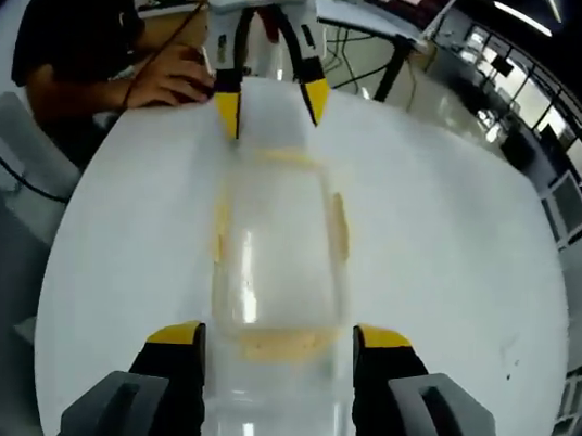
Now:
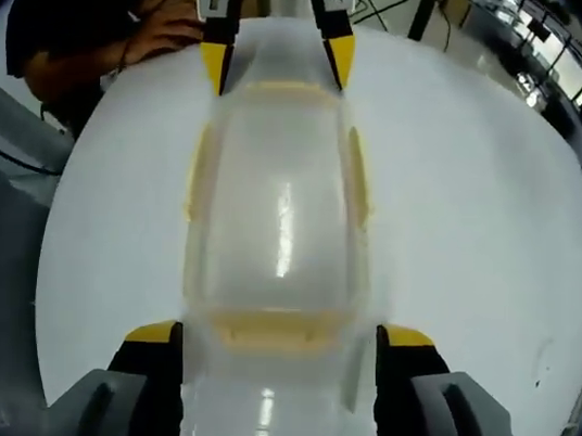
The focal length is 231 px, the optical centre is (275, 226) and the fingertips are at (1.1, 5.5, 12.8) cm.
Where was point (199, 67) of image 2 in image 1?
[200, 124]
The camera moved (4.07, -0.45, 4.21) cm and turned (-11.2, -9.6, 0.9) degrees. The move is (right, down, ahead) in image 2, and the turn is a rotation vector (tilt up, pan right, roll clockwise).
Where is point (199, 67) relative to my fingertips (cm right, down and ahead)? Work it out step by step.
Same point in image 1: (200, 124)
Lens distortion: too large to triangulate
Depth by eye ≈ 20.0 cm
Right of the camera ≈ -8.4 cm
Down from the camera ≈ -17.5 cm
From the fingertips = (right, down, depth) - fingertips = (-8.4, -17.5, 20.0) - (1.1, 5.5, 12.8) = (-9.5, -23.0, 7.2) cm
Between the fingers? no
